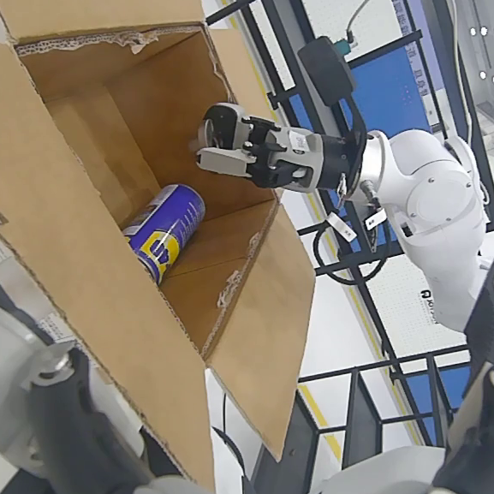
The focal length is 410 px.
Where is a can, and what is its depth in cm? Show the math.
Position in the image: (158, 234)
Endpoints: (145, 209), (185, 245)
Size in the image = sqrt((185 - 145)^2 + (245 - 209)^2) = 54 px
True size ≈ 5.9 cm
Distance = focal length * true size / size in the image = 410 * 5.9 / 54 = 44.8 cm
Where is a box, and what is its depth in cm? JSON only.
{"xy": [121, 42], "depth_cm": 31.7}
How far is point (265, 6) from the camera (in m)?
0.910
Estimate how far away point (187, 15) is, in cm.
42.5
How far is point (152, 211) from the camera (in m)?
0.457
